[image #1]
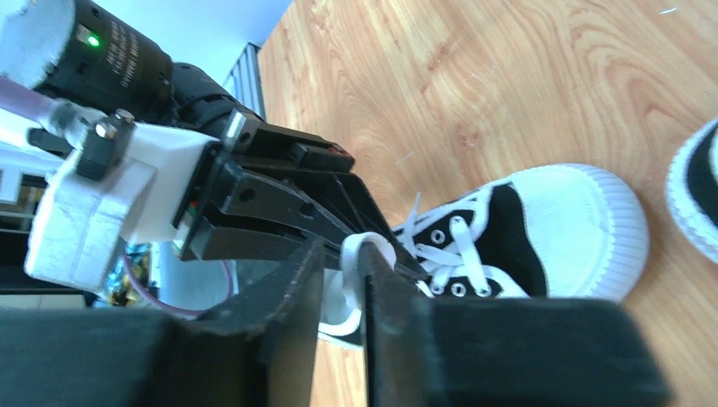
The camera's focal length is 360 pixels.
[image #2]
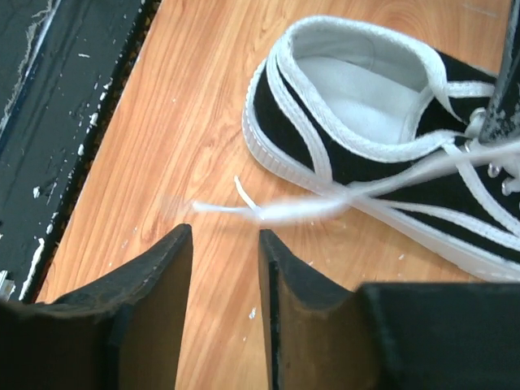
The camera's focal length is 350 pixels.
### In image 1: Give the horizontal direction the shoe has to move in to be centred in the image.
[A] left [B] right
[A]

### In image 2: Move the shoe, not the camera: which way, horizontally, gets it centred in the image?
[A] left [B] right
[A]

